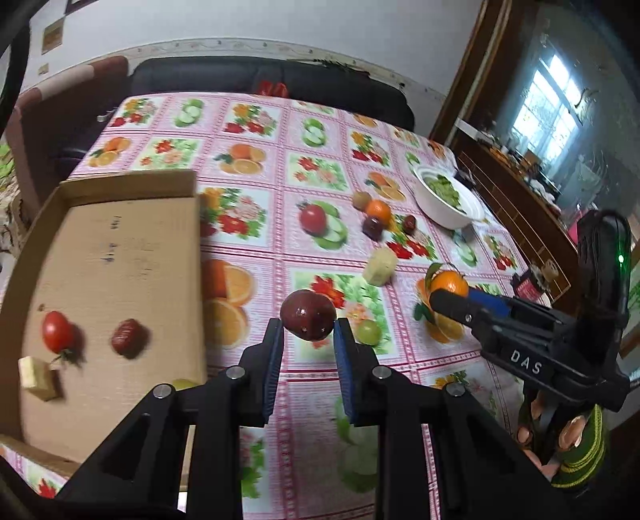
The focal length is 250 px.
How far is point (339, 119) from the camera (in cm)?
47.2
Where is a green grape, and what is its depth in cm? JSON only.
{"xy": [369, 331], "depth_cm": 20.1}
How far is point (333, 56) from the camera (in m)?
1.179
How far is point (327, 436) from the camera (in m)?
0.149
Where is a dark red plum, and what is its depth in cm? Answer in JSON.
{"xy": [307, 314], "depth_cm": 12.0}
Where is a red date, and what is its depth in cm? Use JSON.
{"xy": [127, 339], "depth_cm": 13.7}
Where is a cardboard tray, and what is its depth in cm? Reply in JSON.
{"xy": [119, 256], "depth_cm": 19.1}
